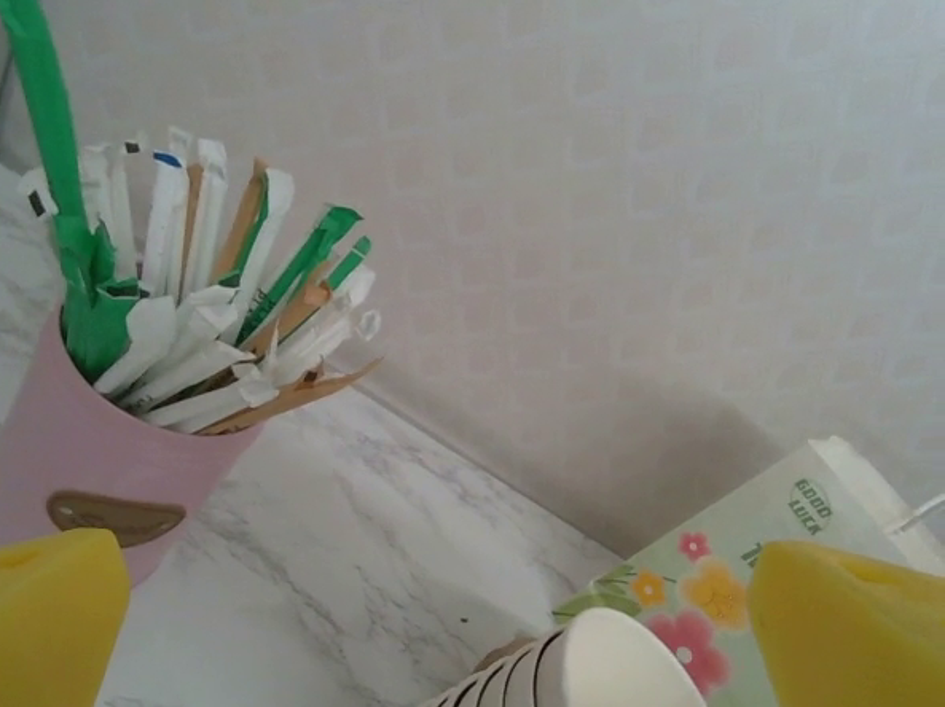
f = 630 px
1. Distance from the end of the fingers to the pink holder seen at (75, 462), please. Report lengths in centimetres. No need to be exact.
22
